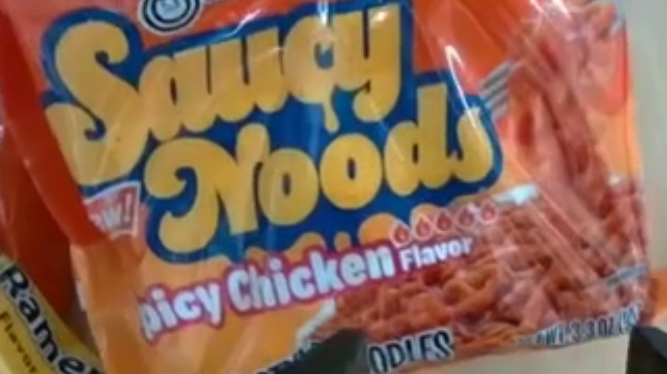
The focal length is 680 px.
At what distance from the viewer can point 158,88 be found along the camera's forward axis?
0.139m

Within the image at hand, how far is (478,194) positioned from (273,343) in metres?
0.050

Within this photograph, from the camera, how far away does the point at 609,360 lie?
181 millimetres

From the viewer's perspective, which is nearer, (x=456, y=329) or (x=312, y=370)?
(x=312, y=370)

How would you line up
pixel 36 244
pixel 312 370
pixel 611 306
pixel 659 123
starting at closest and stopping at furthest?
pixel 312 370 → pixel 611 306 → pixel 36 244 → pixel 659 123

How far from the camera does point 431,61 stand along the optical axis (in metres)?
0.133

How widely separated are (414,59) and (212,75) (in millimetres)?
38

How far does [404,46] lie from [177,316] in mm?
69

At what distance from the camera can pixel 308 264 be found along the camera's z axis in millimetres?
135

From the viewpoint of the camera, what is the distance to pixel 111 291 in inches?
5.66

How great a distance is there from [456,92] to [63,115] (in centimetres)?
7.5

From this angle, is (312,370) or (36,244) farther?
(36,244)

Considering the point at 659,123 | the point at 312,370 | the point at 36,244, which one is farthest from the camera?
the point at 659,123

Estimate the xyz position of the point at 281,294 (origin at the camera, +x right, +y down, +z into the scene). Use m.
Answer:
(-0.010, 0.021, 0.135)

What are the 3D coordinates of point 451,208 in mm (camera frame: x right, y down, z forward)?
(23, 4, 133)

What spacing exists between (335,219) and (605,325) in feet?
0.193

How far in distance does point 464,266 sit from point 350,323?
0.99 inches

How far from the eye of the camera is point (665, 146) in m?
0.193

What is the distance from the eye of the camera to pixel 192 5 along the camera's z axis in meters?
0.138

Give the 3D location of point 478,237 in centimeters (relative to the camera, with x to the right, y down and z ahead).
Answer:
(2.9, 1.0, 13.2)

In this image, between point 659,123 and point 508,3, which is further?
point 659,123

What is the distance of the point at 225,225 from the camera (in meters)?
0.137

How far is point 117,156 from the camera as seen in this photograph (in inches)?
5.52
